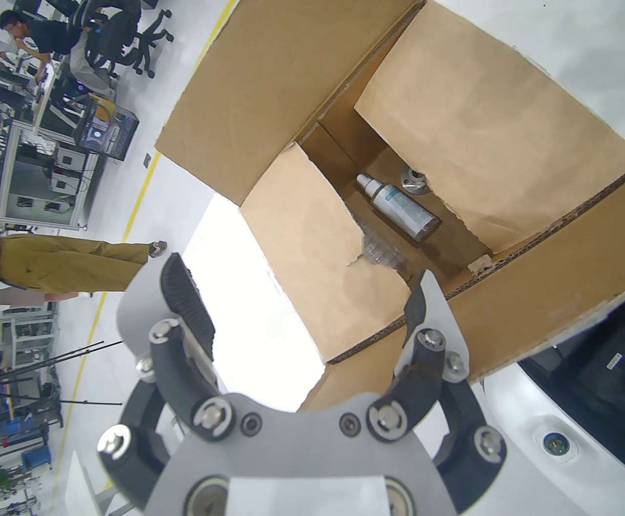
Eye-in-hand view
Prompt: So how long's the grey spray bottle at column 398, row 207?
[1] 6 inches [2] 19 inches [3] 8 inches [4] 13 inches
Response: [1]

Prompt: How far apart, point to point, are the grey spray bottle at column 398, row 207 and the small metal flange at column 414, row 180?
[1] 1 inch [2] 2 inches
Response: [2]

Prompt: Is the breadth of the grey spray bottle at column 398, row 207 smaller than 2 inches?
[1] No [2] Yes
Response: [2]

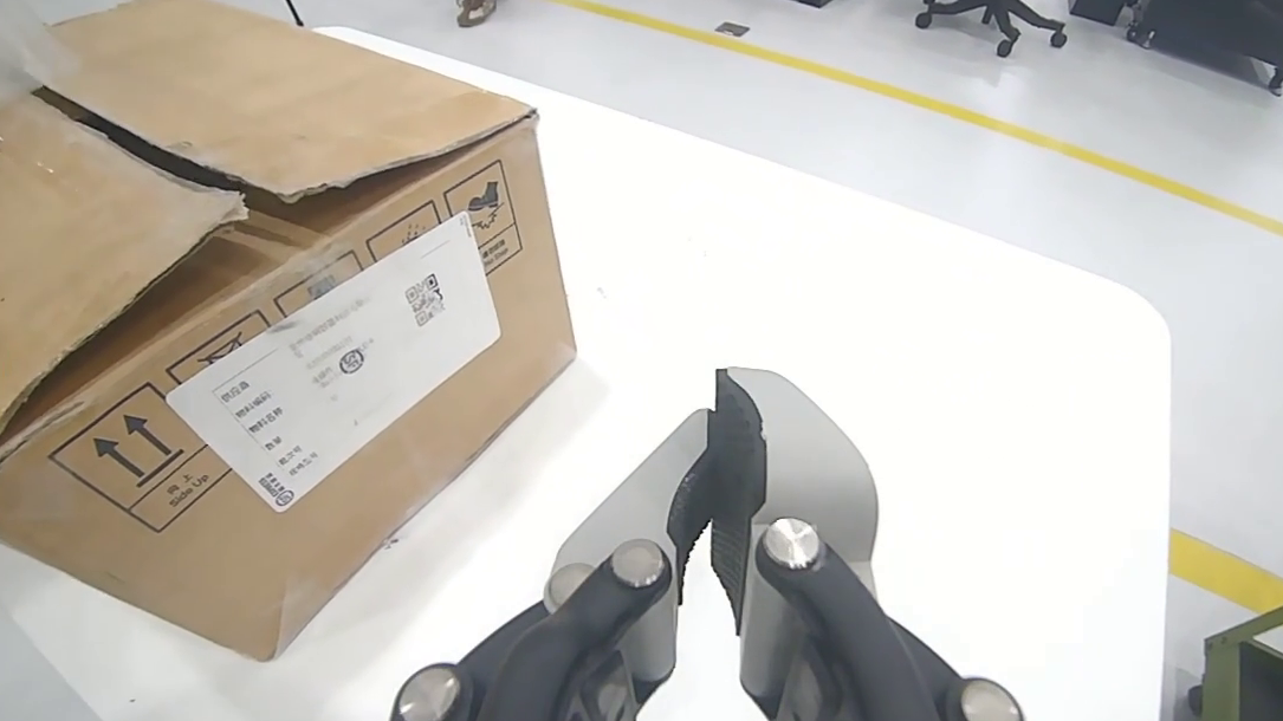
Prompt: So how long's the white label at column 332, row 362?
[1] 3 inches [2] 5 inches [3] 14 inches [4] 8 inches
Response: [2]

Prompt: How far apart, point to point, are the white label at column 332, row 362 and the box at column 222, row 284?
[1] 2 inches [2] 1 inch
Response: [1]

